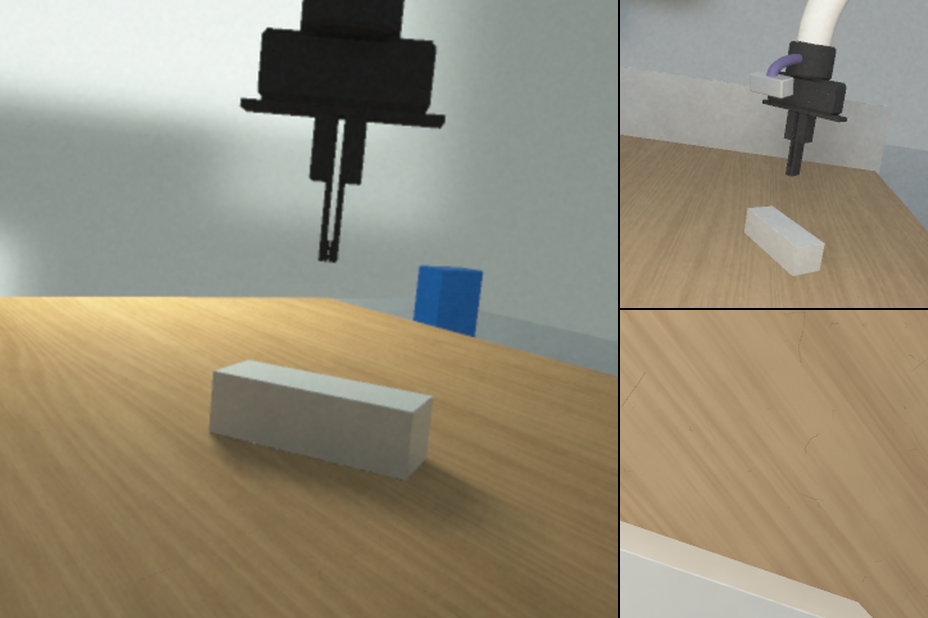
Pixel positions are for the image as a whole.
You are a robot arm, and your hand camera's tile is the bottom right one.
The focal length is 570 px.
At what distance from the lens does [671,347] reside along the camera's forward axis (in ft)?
0.795

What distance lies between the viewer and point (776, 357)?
0.820ft

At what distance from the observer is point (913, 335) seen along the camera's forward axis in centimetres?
25.9

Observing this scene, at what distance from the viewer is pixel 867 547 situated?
265 mm

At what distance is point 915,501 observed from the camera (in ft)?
0.875

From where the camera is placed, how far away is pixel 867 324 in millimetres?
255
